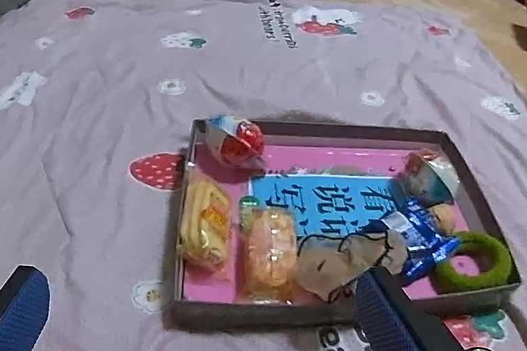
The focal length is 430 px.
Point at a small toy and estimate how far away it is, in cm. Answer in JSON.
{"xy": [234, 140], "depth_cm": 41.7}
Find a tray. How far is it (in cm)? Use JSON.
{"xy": [376, 152], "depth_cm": 47.2}
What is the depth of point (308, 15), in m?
0.801
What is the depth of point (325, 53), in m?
0.650
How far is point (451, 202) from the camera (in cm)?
37.4
